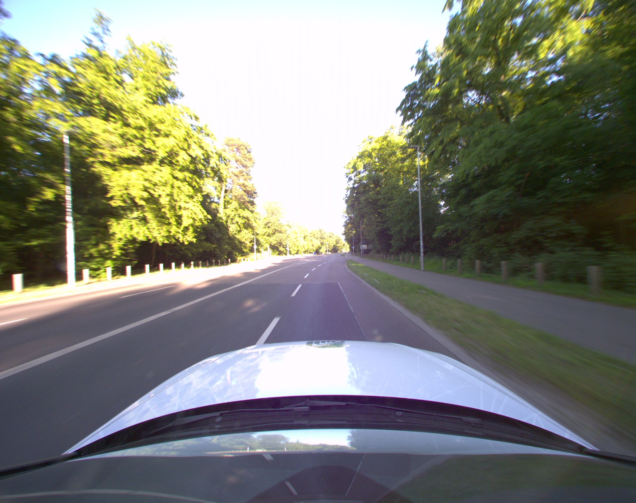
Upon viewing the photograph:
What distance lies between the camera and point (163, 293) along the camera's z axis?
30.6 feet

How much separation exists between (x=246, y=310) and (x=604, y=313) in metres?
8.31

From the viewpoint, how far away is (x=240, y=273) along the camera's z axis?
18362 mm

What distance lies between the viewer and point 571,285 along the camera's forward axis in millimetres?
7514

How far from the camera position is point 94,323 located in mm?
5410

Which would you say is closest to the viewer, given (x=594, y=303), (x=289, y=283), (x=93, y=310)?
(x=594, y=303)

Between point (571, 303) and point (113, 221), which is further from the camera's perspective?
point (113, 221)

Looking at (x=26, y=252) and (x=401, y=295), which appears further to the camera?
(x=26, y=252)

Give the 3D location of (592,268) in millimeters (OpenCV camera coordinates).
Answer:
(7552, 513, 6649)

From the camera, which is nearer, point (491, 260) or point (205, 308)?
point (205, 308)

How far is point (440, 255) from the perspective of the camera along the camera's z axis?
2038 centimetres

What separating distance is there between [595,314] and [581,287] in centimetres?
307

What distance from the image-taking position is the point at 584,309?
5.56 metres

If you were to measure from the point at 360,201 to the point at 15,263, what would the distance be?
32.9 metres

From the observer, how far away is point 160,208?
17654 mm

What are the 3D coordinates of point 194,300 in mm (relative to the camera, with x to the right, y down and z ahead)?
(-4291, 1674, 7970)

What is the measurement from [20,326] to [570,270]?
602 inches

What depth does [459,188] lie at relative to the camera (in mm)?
14679

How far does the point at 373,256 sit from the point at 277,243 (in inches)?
1600

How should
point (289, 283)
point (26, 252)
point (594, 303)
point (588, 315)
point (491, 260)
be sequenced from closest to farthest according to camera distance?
1. point (588, 315)
2. point (594, 303)
3. point (289, 283)
4. point (491, 260)
5. point (26, 252)

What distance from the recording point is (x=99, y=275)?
17.7 meters

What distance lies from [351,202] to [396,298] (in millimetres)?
29017

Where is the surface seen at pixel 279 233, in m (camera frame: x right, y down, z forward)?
(-13.47, -5.05, 75.20)
